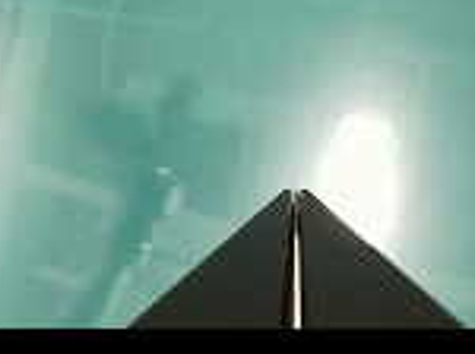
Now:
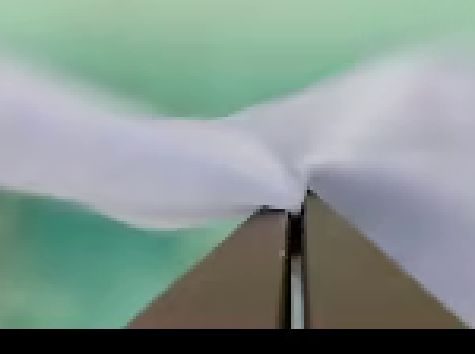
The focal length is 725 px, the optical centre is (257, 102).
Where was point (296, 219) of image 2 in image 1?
on the gripper
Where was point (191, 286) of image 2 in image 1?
on the gripper
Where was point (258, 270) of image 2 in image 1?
on the gripper
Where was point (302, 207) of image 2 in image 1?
on the gripper
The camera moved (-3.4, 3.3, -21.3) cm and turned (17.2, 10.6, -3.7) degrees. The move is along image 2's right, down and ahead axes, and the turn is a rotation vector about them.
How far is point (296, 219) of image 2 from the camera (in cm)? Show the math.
In image 1: it moves with the camera, so can't triangulate
Depth by eye ≈ 15.1 cm
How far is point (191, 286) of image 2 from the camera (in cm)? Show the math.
In image 1: it moves with the camera, so can't triangulate
Depth by eye ≈ 11.7 cm
